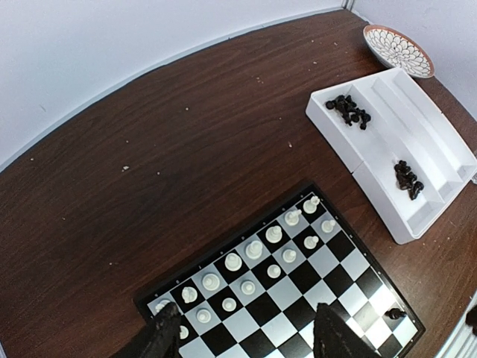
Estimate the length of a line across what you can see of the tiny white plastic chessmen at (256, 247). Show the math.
Actual span ≈ 2.3 cm
Opposite edges: (248, 256), (262, 243)
Span in the image = √((262 - 248)² + (256 - 243)²) = 19 px
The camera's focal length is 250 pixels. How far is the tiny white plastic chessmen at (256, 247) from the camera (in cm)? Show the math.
Depth = focal length × actual span / span in the image = 250 × 2.3 / 19 = 30.3 cm
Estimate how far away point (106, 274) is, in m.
0.285
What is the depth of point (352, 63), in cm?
47.6
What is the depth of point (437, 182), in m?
0.362
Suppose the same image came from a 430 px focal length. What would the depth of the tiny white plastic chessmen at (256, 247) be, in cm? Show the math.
Depth = focal length × actual span / span in the image = 430 × 2.3 / 19 = 52.1 cm
